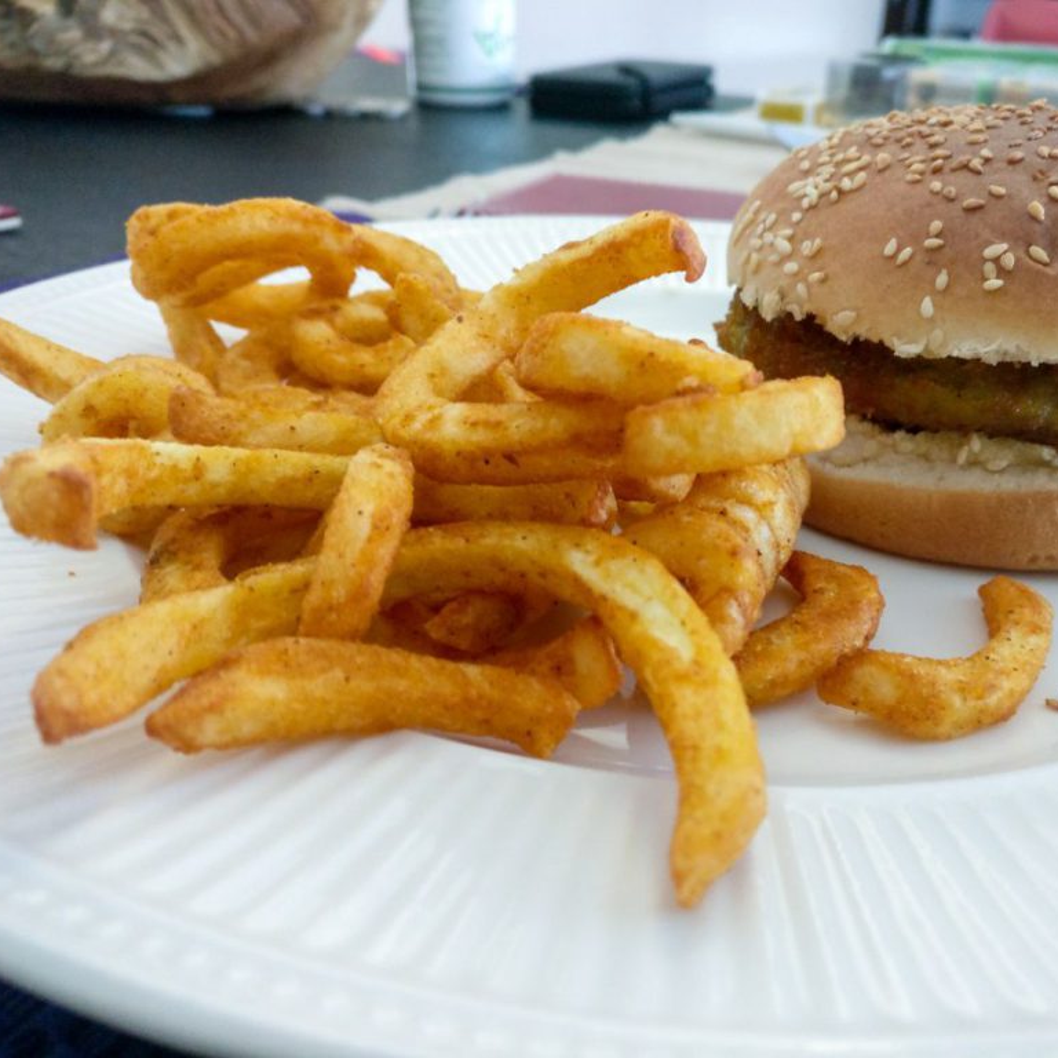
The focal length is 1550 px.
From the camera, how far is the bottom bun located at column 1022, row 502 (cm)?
28.3 cm.

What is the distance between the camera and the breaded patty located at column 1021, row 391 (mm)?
278 mm.

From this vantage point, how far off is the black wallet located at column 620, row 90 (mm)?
695 mm.

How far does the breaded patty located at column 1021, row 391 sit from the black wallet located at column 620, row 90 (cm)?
46.0 cm.

